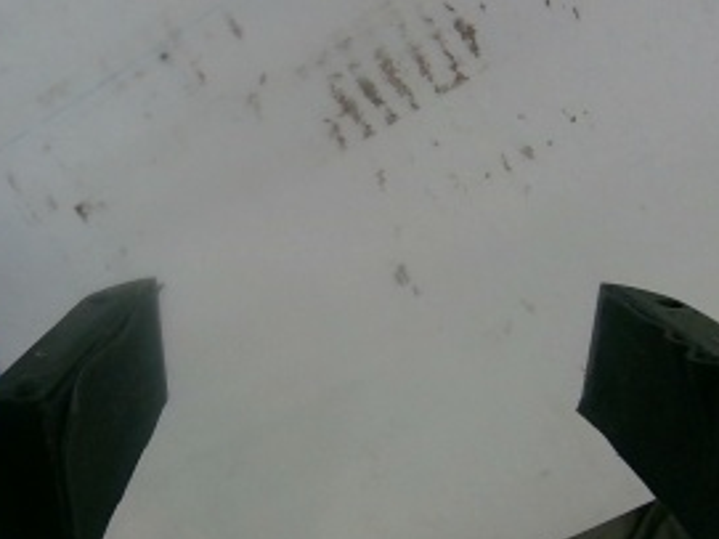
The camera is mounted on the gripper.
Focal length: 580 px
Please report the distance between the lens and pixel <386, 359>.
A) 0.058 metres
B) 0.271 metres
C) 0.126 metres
B
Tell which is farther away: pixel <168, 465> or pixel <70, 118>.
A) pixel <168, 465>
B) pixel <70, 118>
A
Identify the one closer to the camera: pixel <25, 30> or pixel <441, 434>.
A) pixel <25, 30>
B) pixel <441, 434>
A
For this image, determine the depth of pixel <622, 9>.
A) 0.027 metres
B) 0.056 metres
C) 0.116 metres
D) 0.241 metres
D
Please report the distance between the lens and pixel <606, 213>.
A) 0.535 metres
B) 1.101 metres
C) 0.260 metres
C
